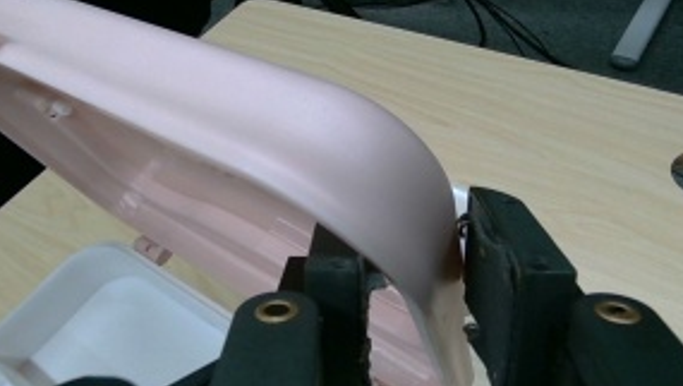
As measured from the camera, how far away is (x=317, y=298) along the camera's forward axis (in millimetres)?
79

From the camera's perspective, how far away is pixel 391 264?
0.084m

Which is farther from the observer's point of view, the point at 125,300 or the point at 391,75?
the point at 391,75

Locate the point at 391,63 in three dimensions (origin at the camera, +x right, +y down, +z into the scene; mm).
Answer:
(53, -134, 537)

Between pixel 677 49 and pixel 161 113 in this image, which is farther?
pixel 677 49

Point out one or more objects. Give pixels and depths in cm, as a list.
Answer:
- lid [166, 89]: 8.9 cm

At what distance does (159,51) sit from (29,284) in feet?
1.402

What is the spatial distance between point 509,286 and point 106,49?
8.5 cm

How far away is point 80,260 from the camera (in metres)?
0.281

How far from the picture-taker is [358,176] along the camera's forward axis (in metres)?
0.084

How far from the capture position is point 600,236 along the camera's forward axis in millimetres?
369

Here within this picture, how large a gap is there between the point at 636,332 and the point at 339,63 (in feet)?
1.687

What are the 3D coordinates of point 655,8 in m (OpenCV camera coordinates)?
(0.885, -0.521, 1.413)

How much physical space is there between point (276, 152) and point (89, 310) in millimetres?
250

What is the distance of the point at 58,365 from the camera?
0.272m

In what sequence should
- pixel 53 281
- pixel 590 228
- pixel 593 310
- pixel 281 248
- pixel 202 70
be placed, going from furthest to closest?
pixel 590 228, pixel 53 281, pixel 281 248, pixel 202 70, pixel 593 310

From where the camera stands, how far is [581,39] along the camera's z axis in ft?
4.741

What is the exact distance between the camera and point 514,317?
0.248ft
